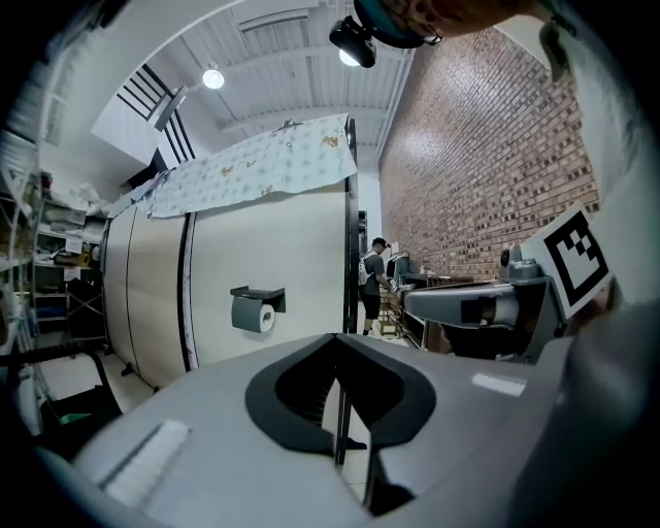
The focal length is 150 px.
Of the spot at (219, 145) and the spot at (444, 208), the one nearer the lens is the spot at (444, 208).
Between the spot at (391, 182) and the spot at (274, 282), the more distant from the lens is the spot at (391, 182).
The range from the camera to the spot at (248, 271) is 606 mm.
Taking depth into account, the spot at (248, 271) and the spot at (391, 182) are 4658 mm apart.
